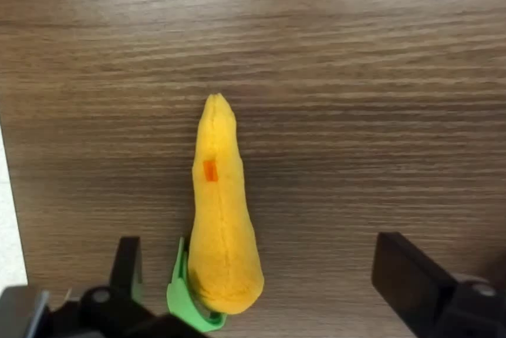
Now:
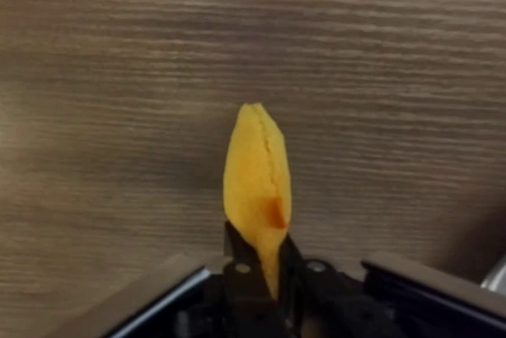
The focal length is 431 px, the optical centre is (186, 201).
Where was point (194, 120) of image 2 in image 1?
hidden
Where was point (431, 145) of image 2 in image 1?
[425, 210]
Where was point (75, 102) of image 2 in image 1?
[127, 195]
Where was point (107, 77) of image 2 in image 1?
[152, 174]
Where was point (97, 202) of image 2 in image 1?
[147, 274]
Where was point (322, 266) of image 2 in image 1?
on the gripper
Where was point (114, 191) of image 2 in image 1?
[161, 264]
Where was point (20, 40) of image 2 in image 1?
[81, 151]
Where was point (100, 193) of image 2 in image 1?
[149, 266]
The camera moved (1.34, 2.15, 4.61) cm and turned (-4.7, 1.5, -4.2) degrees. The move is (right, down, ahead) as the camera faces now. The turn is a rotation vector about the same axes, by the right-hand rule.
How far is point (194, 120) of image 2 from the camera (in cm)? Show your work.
Same point in image 1: hidden, so can't triangulate
Depth by eye ≈ 21.6 cm
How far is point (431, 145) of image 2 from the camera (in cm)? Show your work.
Same point in image 1: (425, 210)
Lens distortion: small
With the camera's turn undone = (425, 210) rotated by (4.7, -1.5, 4.2) degrees = (410, 192)
Parallax in y = 192 − 145 = 47 px
Pixels from centre = 192 − 201 = -9 px
Depth = (focal length × move down − pixels from centre × move ahead) ÷ parallax = (431 × 2.15 − (-9) × 4.61) ÷ 47 = (926.65 − (-41.49)) ÷ 47 = 968.14 ÷ 47 = 20.6 cm
